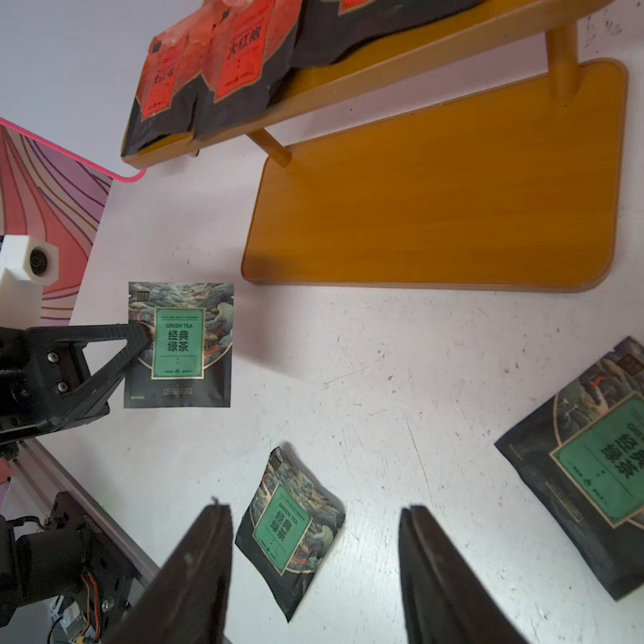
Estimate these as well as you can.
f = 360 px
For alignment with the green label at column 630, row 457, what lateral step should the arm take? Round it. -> Right 15 cm.
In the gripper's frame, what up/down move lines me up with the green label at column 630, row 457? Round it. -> Down 4 cm.
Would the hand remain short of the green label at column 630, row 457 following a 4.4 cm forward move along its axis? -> Yes.
